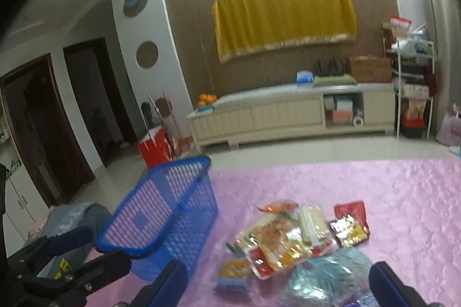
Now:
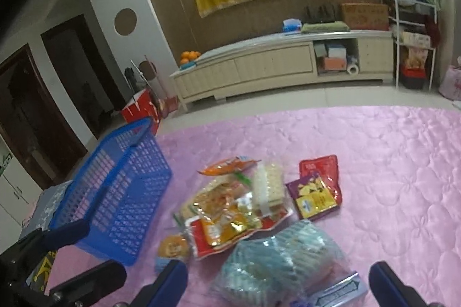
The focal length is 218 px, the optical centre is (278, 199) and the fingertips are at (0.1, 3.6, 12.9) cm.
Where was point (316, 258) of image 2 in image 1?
[362, 270]
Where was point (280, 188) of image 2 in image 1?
[322, 225]
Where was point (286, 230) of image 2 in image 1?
[337, 253]
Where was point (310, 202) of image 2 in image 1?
[347, 235]
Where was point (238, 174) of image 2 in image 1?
[283, 214]
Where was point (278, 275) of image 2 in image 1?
[337, 283]
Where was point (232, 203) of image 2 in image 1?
[284, 235]
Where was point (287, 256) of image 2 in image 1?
[343, 268]
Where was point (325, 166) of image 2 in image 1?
[355, 209]
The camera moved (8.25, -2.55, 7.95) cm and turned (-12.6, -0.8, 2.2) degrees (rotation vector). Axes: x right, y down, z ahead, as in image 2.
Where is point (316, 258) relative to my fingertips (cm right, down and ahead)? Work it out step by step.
In image 1: (362, 270)
Lens distortion: too large to triangulate
Estimated depth ≈ 20.1 cm
Right of the camera ≈ 3.6 cm
Down from the camera ≈ 5.6 cm
From the fingertips = (right, down, depth) − fingertips = (3.6, 5.6, 20.1) − (0.1, 3.6, 12.9) = (3.5, 2.0, 7.2) cm
Between the fingers? no
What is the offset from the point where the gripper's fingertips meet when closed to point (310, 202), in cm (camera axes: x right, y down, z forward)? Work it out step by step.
In image 1: (347, 235)
Lens distortion: too large to triangulate
Estimated depth ≈ 27.7 cm
Right of the camera = (x − centre x) × depth ÷ focal length = (310 − 278) × 27.7 ÷ 218 = 4.1 cm
Down from the camera = (y − centre y) × depth ÷ focal length = (202 − 199) × 27.7 ÷ 218 = 0.4 cm
From the fingertips = (right, down, depth) − fingertips = (4.1, 0.4, 27.7) − (0.1, 3.6, 12.9) = (4.0, -3.2, 14.8) cm
Between the fingers? no
